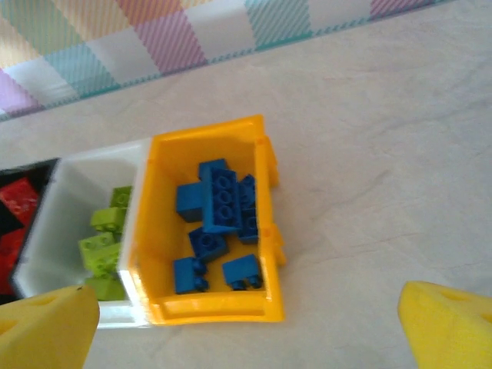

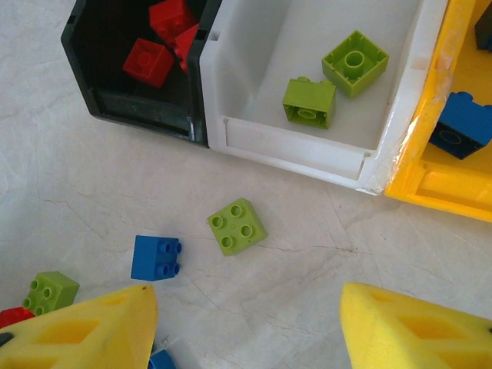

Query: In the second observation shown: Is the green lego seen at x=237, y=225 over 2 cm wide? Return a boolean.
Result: true
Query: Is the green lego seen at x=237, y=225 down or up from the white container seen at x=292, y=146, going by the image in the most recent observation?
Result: down
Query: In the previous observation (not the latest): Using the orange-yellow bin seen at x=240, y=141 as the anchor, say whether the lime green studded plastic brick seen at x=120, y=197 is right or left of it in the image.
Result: left
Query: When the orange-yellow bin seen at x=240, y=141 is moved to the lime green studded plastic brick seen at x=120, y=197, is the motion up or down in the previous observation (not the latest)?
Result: down
